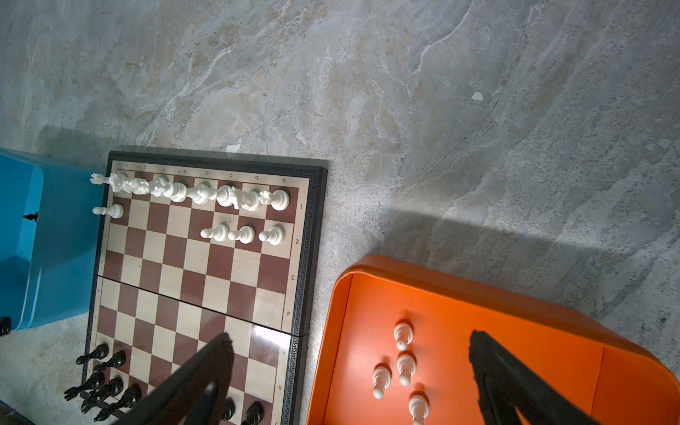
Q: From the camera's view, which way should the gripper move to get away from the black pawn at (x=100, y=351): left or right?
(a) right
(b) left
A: (a) right
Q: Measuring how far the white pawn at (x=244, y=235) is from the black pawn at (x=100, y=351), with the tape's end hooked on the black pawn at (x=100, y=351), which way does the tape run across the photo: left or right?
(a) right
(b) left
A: (a) right
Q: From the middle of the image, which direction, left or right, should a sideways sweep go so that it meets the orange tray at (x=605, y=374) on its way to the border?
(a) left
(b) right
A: (b) right
